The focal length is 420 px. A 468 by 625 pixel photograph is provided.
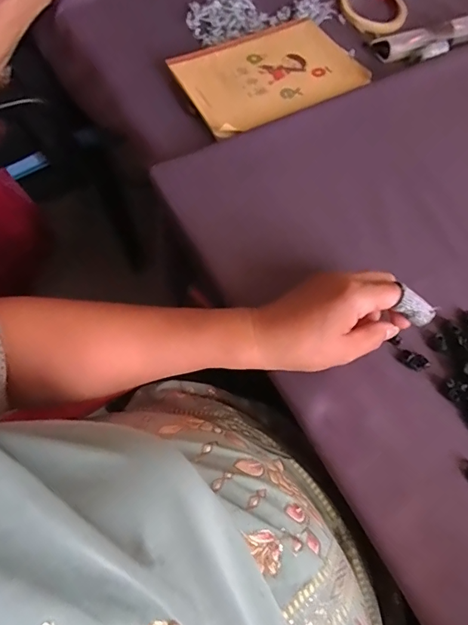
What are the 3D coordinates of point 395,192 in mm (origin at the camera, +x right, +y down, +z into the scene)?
(175, -130, 460)

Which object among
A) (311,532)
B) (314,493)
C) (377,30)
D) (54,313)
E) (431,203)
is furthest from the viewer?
(377,30)

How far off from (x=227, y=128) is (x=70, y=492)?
1.347 ft

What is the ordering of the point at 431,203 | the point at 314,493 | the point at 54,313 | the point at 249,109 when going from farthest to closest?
1. the point at 249,109
2. the point at 431,203
3. the point at 314,493
4. the point at 54,313

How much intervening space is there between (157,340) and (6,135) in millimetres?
498

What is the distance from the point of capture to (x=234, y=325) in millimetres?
320

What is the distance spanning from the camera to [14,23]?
522 millimetres

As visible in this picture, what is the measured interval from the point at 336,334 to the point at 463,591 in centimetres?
19.5

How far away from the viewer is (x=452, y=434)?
1.125ft

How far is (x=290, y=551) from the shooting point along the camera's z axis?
0.811ft

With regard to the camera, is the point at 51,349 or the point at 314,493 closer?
the point at 51,349

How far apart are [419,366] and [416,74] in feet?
1.23

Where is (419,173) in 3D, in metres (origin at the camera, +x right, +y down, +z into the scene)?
(0.204, -0.153, 0.467)

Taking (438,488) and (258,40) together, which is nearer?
(438,488)

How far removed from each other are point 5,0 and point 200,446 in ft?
1.86

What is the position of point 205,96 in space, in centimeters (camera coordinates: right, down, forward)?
(-3.4, -25.7, 50.6)

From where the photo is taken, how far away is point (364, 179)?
0.46 m

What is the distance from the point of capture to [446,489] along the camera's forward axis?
1.065 feet

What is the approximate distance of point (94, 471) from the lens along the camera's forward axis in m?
0.18

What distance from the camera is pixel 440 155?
470 mm

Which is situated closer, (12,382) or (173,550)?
(173,550)

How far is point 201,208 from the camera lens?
1.334 feet

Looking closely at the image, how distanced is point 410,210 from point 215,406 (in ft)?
0.96
